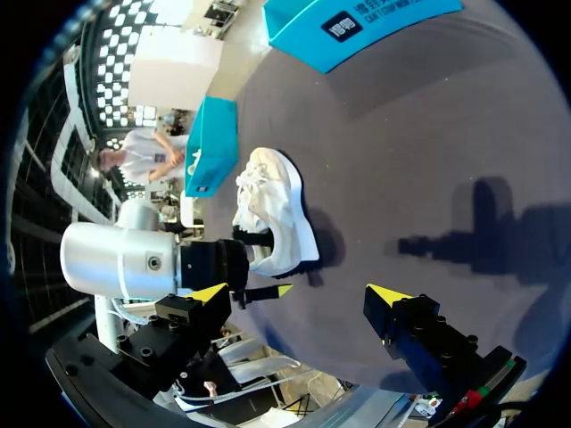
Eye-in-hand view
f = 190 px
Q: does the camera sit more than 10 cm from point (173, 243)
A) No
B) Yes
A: B)
